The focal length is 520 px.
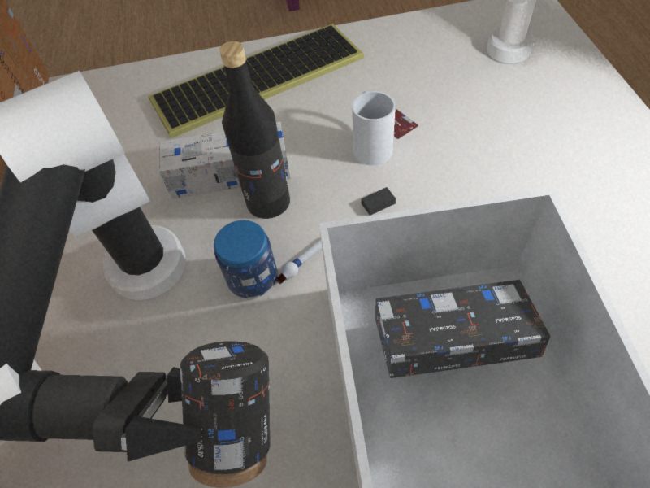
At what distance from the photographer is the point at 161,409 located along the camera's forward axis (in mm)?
701

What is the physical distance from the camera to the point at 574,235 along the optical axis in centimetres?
61.4

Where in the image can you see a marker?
(308, 254)

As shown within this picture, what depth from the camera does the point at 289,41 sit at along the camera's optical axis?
3.663 ft

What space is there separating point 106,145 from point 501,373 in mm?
562

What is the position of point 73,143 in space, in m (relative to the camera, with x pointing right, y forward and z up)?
(-0.249, 0.513, 0.099)

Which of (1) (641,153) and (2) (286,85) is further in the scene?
(2) (286,85)

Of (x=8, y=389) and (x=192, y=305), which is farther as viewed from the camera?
(x=192, y=305)

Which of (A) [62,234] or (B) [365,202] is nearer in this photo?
(A) [62,234]

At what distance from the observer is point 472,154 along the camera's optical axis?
3.030 ft

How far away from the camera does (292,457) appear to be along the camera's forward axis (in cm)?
65.5

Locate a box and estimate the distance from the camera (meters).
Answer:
(459,328), 0.601 meters

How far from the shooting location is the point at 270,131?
2.406 ft

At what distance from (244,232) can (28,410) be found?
33.6 cm

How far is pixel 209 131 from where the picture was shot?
1000mm

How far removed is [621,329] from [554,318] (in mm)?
143

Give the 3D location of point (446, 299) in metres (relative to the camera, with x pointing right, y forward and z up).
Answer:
(0.148, 0.633, -0.068)

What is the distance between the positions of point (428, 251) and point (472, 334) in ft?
0.524

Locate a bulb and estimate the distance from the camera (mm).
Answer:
(288, 272), 786 mm

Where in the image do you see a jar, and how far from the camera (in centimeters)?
(227,411), 48.9 centimeters

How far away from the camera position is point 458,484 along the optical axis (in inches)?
24.55
